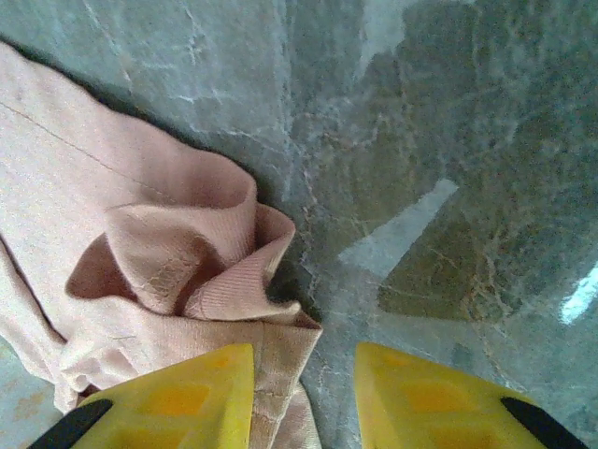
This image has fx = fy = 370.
the pink cloth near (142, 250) less than 70 millimeters from the end effector fingertips
Reply YES or NO. Answer: YES.
